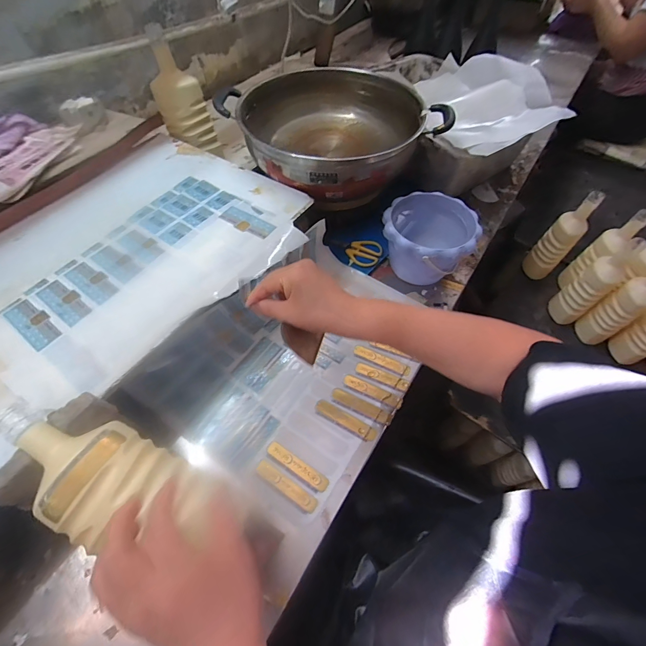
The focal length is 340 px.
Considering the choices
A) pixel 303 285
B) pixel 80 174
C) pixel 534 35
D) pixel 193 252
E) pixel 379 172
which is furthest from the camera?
pixel 534 35

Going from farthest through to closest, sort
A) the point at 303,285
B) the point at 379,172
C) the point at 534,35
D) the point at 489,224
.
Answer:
the point at 534,35, the point at 489,224, the point at 379,172, the point at 303,285

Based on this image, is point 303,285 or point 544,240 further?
point 544,240

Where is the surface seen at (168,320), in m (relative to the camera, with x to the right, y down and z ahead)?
(-0.201, -0.003, 0.445)

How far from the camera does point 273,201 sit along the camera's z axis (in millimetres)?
561

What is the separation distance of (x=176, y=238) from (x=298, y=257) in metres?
0.19

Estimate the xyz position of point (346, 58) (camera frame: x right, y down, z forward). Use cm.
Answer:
(8.4, -94.0, 120.9)

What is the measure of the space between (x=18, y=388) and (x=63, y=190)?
402 mm

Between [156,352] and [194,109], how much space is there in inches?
19.67

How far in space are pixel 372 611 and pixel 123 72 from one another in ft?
3.70

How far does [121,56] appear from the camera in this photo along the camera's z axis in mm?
790

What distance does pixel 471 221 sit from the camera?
1.909 ft

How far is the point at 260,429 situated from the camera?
48.5 cm

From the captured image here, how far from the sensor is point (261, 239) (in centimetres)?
51.9

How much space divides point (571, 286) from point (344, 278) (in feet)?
2.04

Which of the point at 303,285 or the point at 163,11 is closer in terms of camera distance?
the point at 303,285

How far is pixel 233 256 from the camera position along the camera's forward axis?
50.2cm

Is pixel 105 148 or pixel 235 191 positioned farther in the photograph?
pixel 105 148

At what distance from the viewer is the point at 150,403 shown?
492 millimetres

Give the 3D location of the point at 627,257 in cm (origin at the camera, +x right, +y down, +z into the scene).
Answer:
(71.1, -15.2, 79.6)

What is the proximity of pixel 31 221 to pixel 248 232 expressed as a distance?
1.238 ft

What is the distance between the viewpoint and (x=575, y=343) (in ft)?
2.99

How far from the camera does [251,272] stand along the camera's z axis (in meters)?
0.49
